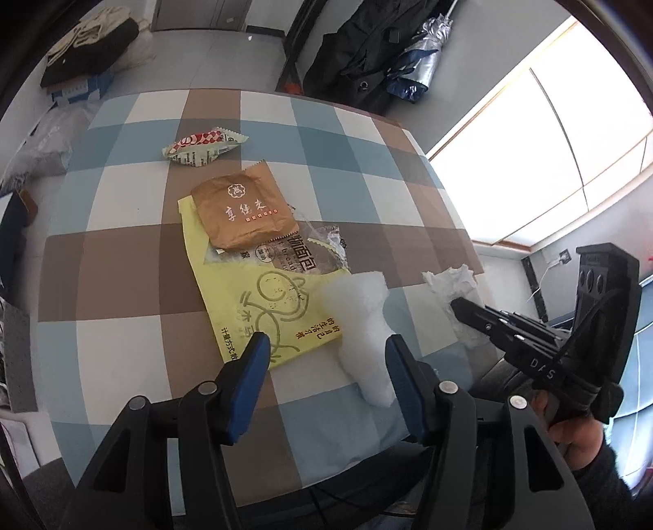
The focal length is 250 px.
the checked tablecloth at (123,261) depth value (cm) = 12.4
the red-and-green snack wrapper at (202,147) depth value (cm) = 16.2
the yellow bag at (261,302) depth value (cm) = 15.0
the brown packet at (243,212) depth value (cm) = 16.0
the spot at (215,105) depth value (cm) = 20.4
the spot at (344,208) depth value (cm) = 21.9
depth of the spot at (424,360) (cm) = 19.5
